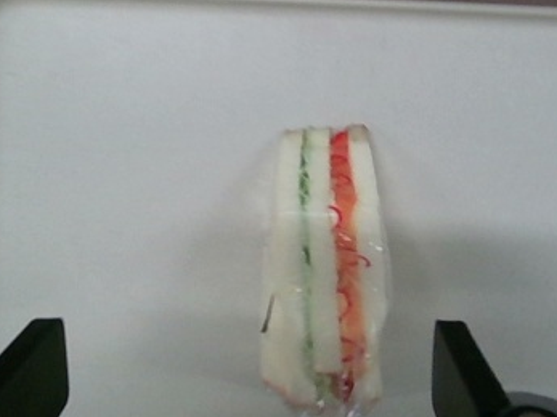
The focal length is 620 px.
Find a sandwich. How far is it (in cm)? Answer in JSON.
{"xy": [328, 267], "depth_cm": 28.6}
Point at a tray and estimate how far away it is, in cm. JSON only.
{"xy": [105, 138], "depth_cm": 34.5}
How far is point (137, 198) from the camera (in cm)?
34.6
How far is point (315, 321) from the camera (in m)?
0.277
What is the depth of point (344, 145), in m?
0.333
